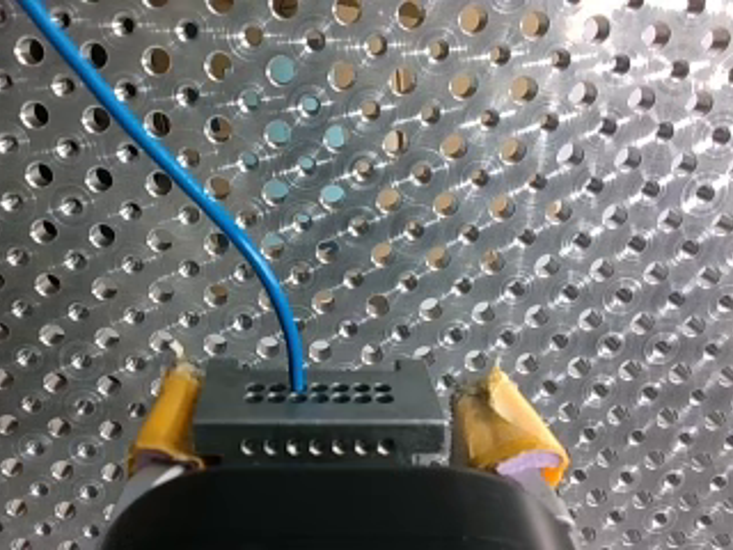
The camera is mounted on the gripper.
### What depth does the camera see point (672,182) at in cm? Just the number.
28.0

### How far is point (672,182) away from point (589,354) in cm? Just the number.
7.7

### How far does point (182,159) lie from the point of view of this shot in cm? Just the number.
26.7

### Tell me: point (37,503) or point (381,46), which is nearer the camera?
point (381,46)

